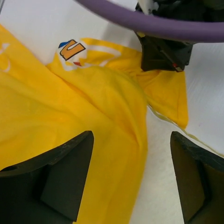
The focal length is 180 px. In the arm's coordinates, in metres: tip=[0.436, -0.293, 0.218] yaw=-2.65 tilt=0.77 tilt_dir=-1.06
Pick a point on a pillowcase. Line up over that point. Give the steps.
Pillowcase: pixel (58, 117)
Where the gripper would land: (137, 110)
Offset right in the image ≈ -0.140 m
Offset up in the image ≈ -0.010 m
Image right, in the arm's axes = (cos(yaw), sin(yaw)) = (cos(-2.65), sin(-2.65)) = (-0.882, -0.472)
Image up, in the arm's axes = (-sin(yaw), cos(yaw)) = (0.472, -0.882)
Move = offset right · image right + offset up · image up = -0.140 · (-0.882, -0.472) + (-0.010) · (0.472, -0.882) = (0.119, 0.075) m
Target = tip + move = (0.436, -0.293) + (0.119, 0.075) = (0.555, -0.218) m
Distance to move = √(0.119² + 0.075²) = 0.141 m
Already lined up (within 0.02 m)? 0.141 ≥ 0.02, so no
